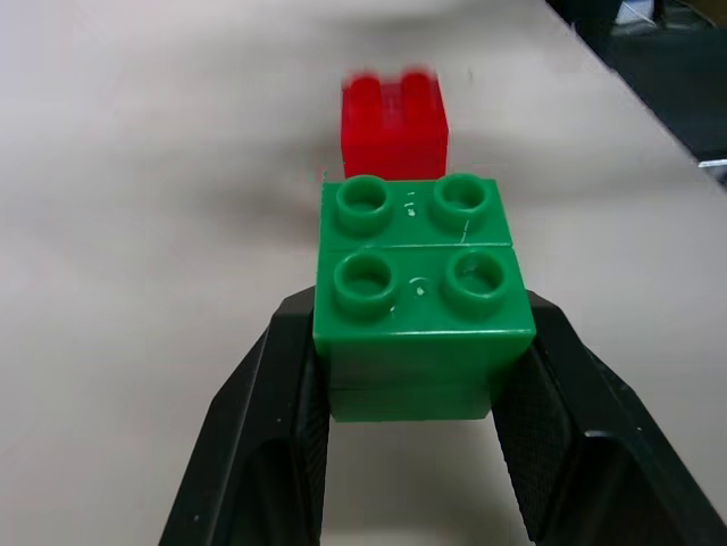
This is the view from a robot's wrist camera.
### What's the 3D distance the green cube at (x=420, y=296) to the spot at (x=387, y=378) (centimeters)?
1.6

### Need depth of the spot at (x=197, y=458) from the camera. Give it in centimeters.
5.8

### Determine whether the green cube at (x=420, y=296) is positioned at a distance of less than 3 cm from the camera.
no

